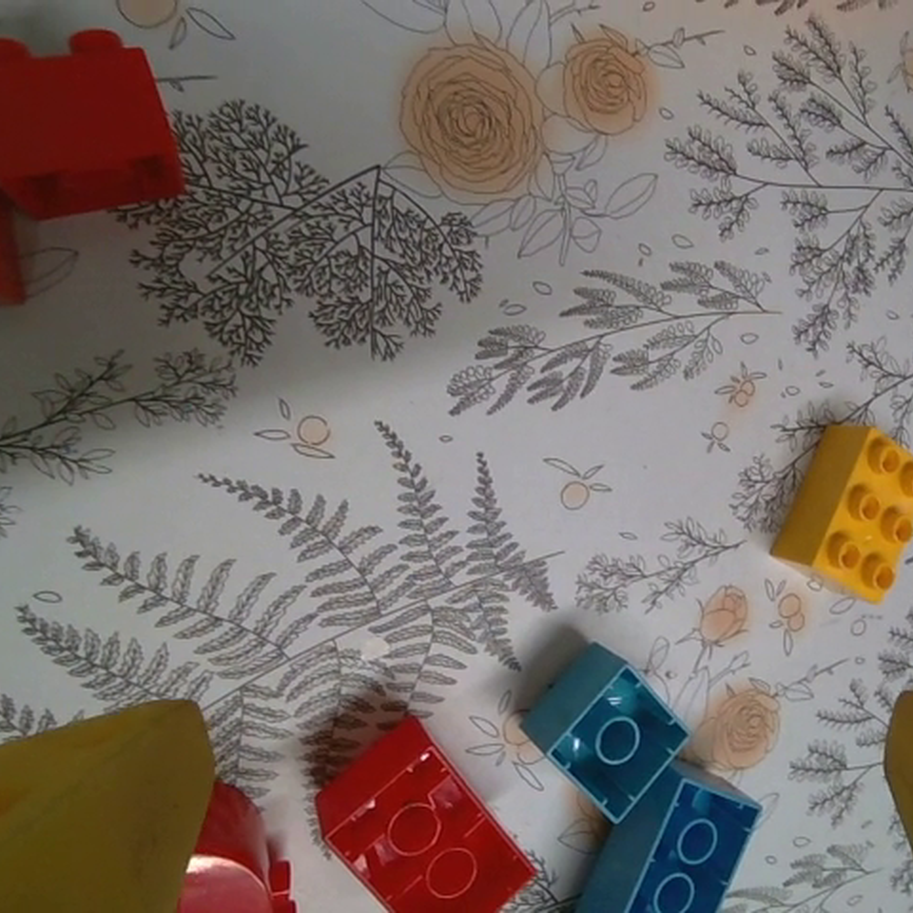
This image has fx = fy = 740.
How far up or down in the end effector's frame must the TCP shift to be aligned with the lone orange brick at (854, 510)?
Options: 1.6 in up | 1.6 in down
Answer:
1.6 in down
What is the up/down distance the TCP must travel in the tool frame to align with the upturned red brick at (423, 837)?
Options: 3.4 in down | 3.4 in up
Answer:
3.4 in down
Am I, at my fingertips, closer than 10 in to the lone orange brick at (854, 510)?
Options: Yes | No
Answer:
Yes
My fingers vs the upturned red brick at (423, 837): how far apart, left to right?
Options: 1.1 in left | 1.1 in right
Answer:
1.1 in left
